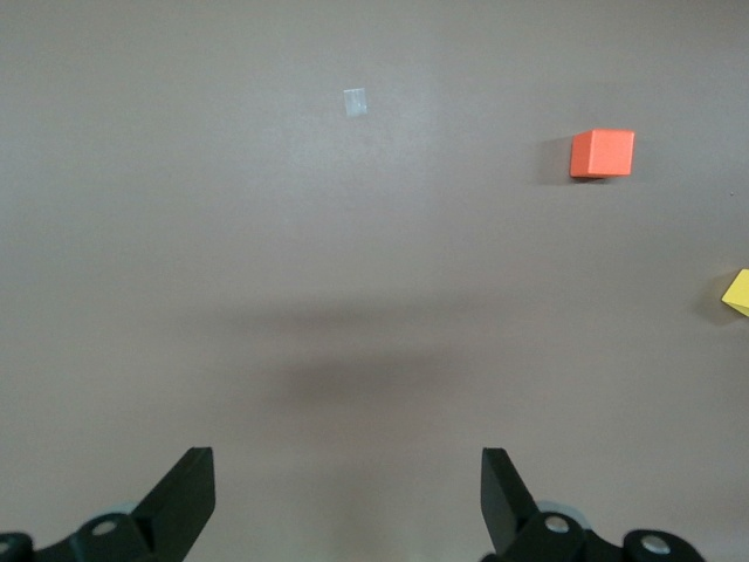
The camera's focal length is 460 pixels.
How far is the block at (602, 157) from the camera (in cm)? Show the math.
Real span ≈ 5.2 cm
Opposite edges: (602, 129), (602, 177)
Apparent span = 177 − 129 = 48 px
Distance from the camera = focal length × real span ÷ apparent span = 460 × 5.2 ÷ 48 = 49.8 cm
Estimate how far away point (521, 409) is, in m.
0.61
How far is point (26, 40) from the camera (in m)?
0.50
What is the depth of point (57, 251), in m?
0.54
